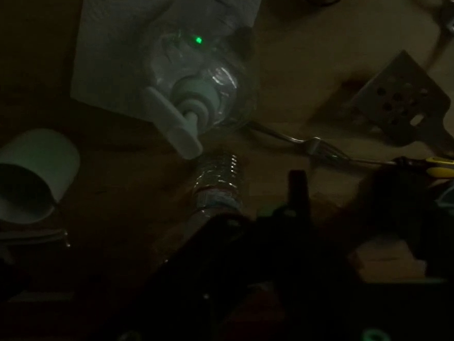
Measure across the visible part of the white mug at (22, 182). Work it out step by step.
Physical size ≈ 9.1 cm
Edge pixels: (9, 142), (35, 222)
Size in the image = √((35 − 9)² + (222 − 142)²) = 84 px
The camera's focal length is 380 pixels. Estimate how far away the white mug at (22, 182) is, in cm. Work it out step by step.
Distance from the camera = focal length × physical size / size in the image = 380 × 9.1 / 84 = 41.2 cm
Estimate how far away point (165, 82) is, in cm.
25.2
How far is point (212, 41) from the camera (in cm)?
27.8
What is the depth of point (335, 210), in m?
0.576
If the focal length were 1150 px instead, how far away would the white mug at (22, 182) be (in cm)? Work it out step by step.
Distance from the camera = focal length × physical size / size in the image = 1150 × 9.1 / 84 = 124.6 cm
